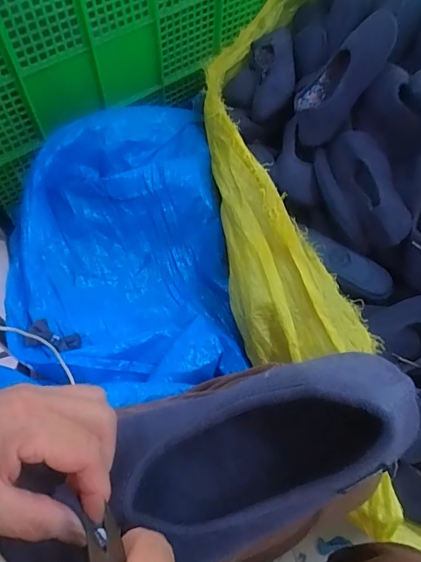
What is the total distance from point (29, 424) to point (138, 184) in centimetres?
52.9

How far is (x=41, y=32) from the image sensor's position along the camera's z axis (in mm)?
747

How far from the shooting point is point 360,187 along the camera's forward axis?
71.8 cm

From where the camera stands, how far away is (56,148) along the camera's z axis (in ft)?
2.291

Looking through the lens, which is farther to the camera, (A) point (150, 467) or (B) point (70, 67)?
(B) point (70, 67)

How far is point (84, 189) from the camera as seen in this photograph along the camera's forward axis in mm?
693

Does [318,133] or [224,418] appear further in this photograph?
[318,133]

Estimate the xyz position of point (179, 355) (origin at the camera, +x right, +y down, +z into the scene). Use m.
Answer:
(-0.041, 0.099, 0.583)

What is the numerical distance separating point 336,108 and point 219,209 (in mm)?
293

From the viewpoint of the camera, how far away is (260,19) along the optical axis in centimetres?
99.9

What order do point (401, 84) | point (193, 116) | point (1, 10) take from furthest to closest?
1. point (193, 116)
2. point (401, 84)
3. point (1, 10)

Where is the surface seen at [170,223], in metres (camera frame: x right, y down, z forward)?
(-0.066, -0.097, 0.731)

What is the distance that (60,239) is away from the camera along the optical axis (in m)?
0.698

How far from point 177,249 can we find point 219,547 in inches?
20.84

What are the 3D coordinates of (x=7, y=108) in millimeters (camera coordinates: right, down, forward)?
(-371, -315, 796)

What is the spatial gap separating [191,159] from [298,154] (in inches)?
8.60

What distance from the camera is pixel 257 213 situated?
2.145ft

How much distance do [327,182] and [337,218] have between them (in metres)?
0.075

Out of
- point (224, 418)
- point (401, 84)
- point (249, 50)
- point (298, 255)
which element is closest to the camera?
point (224, 418)

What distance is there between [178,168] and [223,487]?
1.819 ft

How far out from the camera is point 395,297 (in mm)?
665

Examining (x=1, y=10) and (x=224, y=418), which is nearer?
(x=224, y=418)

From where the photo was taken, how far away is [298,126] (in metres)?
0.819
